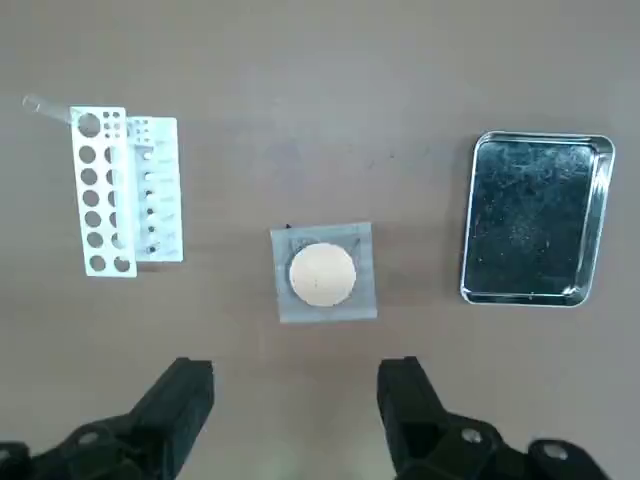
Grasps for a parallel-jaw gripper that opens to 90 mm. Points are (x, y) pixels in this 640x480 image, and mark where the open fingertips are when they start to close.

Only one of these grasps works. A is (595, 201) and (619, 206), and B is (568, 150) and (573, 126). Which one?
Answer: B

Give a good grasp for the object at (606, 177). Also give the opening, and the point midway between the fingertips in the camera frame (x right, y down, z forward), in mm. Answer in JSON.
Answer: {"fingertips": [[582, 224], [604, 224]], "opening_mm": 34, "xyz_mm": [418, -30, 592]}

